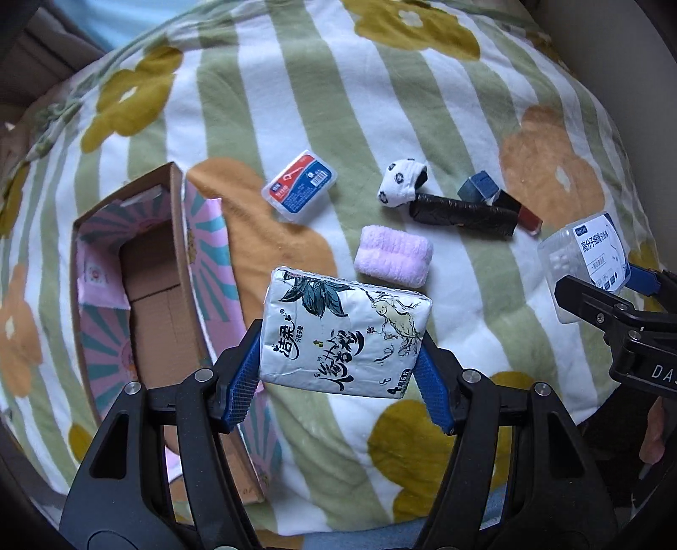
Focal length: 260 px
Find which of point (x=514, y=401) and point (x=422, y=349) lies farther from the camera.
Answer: That would be point (x=422, y=349).
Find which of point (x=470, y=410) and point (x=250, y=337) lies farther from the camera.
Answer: That would be point (x=250, y=337).
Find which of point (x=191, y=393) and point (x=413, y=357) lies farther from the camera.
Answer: That would be point (x=413, y=357).
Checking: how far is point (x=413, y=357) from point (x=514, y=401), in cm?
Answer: That's roughly 4.4 centimetres.
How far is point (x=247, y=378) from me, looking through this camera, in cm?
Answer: About 8.4 centimetres from the camera.
